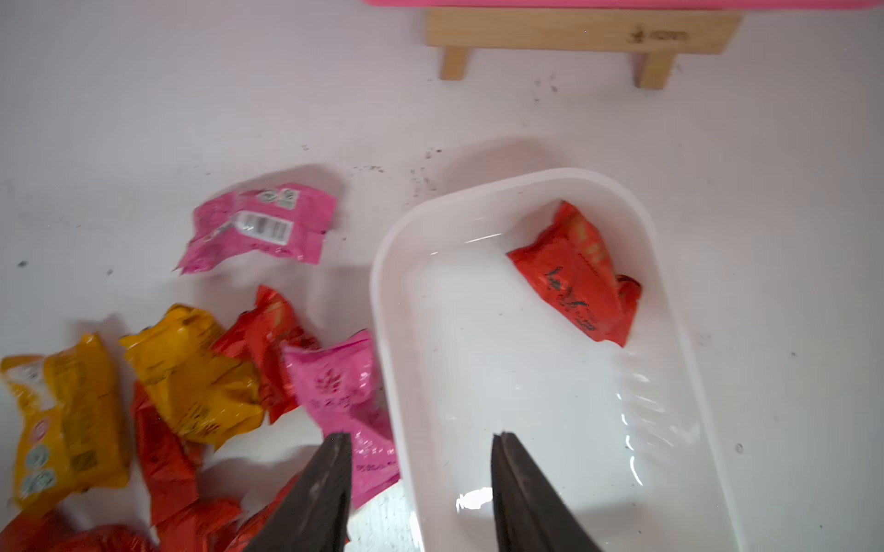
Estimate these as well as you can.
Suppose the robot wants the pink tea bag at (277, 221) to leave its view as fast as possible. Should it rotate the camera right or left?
right
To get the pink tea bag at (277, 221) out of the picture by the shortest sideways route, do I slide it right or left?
left
